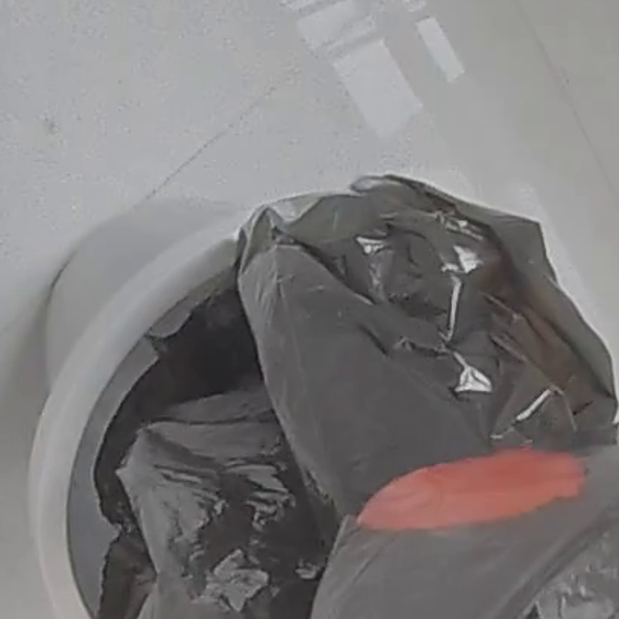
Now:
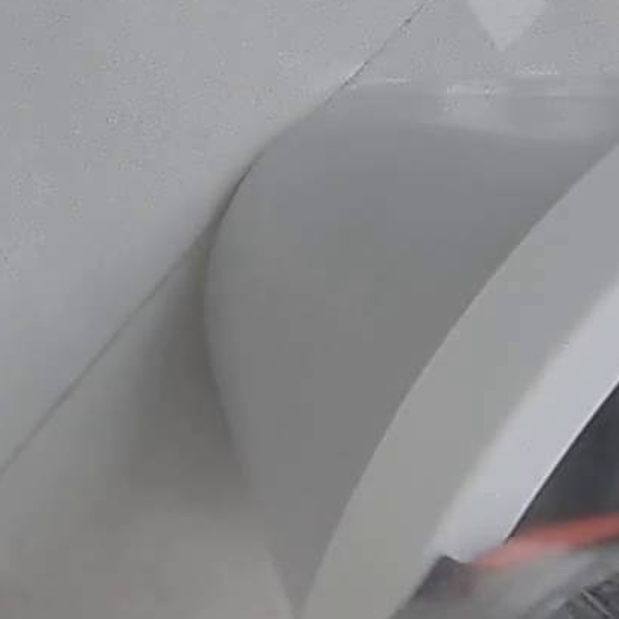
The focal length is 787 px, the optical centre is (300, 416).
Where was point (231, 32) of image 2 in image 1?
[75, 160]
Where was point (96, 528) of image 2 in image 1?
out of view
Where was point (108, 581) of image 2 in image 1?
out of view
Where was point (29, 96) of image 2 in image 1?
out of view
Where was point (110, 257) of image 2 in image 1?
out of view
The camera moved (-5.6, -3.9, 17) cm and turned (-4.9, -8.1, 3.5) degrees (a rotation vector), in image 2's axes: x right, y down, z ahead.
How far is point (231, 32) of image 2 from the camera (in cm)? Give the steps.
Match in image 1: (75, 160)
Lens distortion: too large to triangulate
Depth ≈ 28.7 cm
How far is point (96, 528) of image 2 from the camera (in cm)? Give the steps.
Match in image 1: out of view, so can't triangulate
Depth ≈ 35.8 cm
